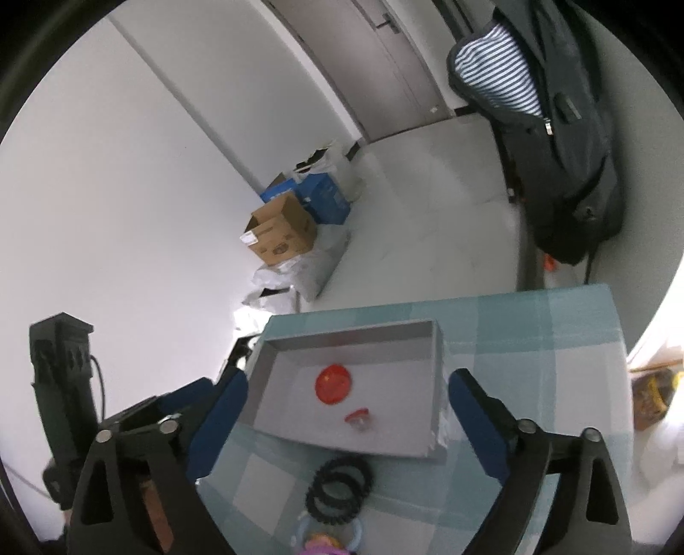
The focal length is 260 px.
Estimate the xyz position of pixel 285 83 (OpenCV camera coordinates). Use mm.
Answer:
(-465, -1574, 1428)

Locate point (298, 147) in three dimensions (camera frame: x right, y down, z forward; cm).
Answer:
(-33.5, -100.2, 154.8)

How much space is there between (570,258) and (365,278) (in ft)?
2.506

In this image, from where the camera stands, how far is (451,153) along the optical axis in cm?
133.5

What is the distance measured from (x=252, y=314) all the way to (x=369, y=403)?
0.930 meters

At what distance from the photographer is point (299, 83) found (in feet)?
5.101

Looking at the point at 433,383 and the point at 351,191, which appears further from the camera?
the point at 351,191

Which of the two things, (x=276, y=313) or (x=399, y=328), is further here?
(x=276, y=313)

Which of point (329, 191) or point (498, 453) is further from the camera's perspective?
point (329, 191)

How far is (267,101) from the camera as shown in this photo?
1304 mm

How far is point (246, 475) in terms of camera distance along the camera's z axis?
0.234 metres

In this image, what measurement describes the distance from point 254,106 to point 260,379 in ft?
5.416

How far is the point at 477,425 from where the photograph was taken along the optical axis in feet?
0.256

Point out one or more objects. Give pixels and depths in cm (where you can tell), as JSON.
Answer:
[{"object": "cloth-covered table", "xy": [569, 342], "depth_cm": 15.8}, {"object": "dark jacket", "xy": [569, 141]}, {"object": "round red badge", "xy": [334, 382], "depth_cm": 25.7}, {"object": "small red trinket", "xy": [359, 417], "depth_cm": 21.1}, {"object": "grey open box", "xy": [435, 384], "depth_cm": 15.1}]

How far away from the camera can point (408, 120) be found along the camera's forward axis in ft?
6.235

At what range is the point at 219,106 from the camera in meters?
1.027

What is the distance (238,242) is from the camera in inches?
45.06

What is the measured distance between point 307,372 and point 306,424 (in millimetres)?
63
